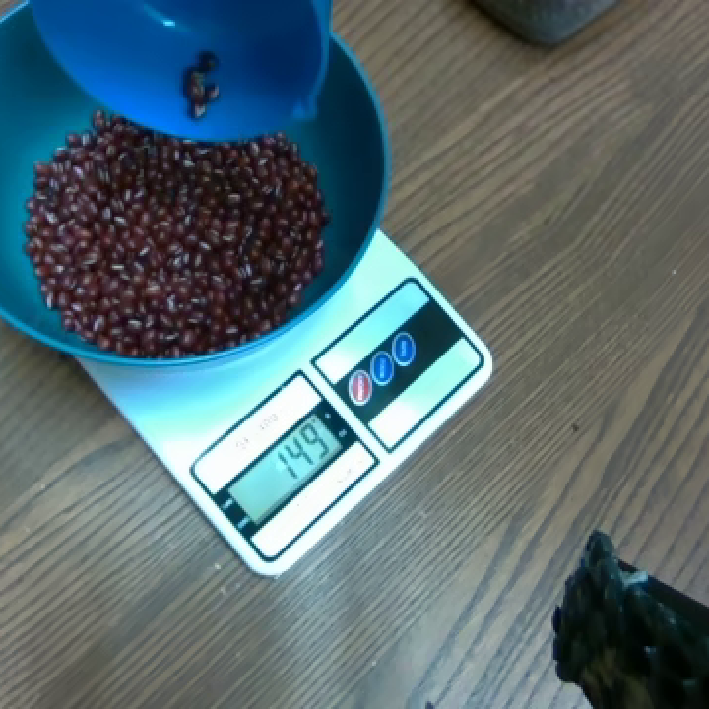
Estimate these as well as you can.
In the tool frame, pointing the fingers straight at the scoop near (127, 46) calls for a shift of 4.9 centimeters left and 7.2 centimeters up.
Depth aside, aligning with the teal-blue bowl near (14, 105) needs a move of 10.7 centimeters left and 5.0 centimeters up.
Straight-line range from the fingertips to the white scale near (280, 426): 19.4 centimeters.
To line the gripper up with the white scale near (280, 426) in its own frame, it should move 0.4 centimeters right and 8.3 centimeters down.
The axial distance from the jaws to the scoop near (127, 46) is 16.6 centimeters.
